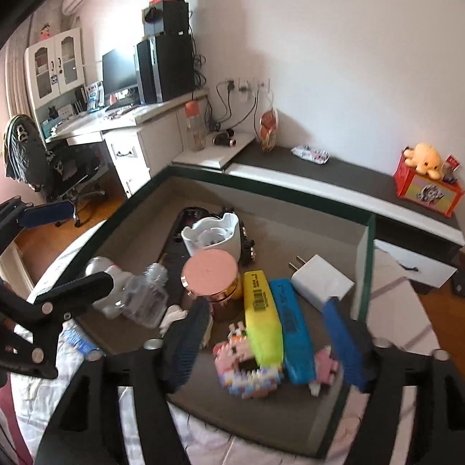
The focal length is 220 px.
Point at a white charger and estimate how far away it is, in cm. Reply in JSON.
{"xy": [322, 283], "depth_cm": 19.8}
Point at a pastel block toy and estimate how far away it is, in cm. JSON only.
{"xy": [250, 372], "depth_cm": 14.8}
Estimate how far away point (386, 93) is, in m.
0.730
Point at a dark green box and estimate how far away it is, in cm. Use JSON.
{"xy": [364, 272], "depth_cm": 18.7}
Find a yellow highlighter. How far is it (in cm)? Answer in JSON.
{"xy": [262, 315], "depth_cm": 16.3}
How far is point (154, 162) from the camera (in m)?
0.886
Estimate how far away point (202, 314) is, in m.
0.101
